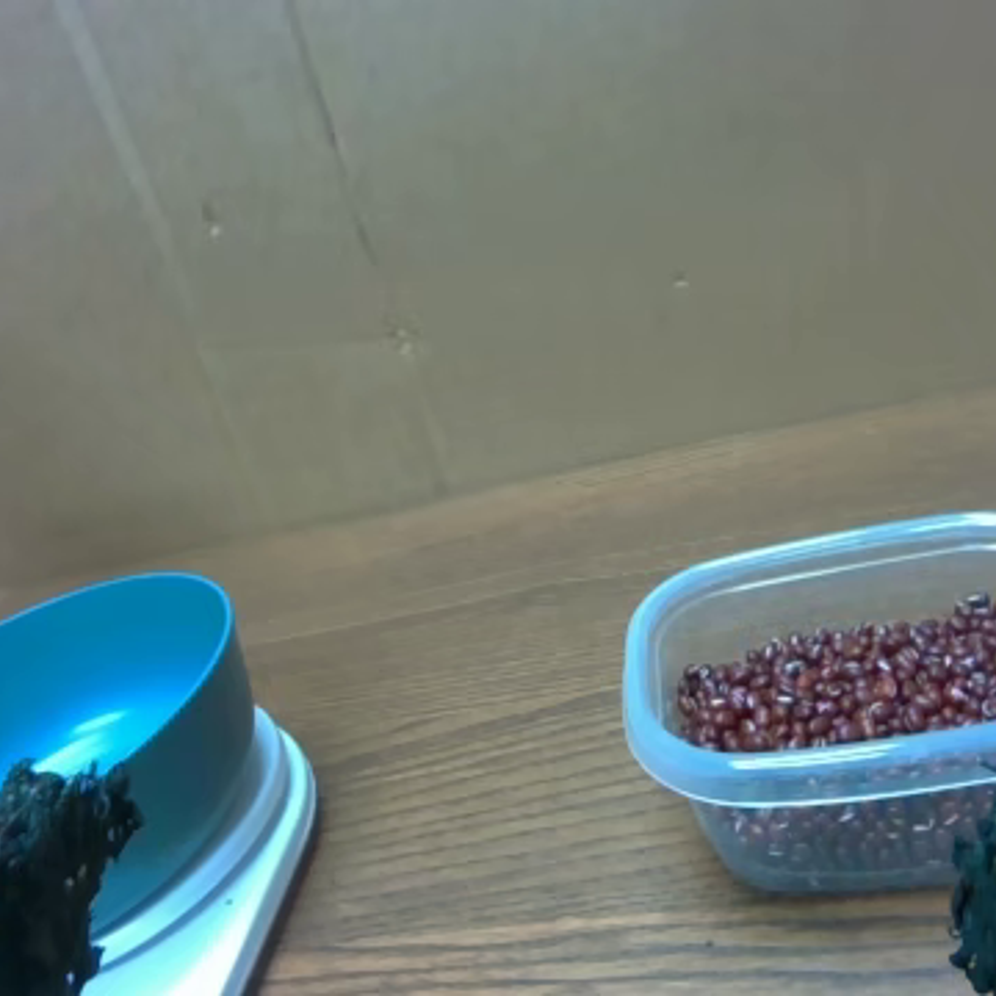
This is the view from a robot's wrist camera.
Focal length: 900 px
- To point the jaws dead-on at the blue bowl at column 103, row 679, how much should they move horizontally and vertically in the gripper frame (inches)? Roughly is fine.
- Left 8 in, down 7 in.
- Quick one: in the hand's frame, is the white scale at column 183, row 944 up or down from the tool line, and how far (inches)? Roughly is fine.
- Down 8 in.
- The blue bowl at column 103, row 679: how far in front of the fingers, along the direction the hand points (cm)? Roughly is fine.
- 26 cm.
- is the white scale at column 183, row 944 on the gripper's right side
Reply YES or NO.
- NO.
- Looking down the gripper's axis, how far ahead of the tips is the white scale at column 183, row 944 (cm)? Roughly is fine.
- 14 cm.
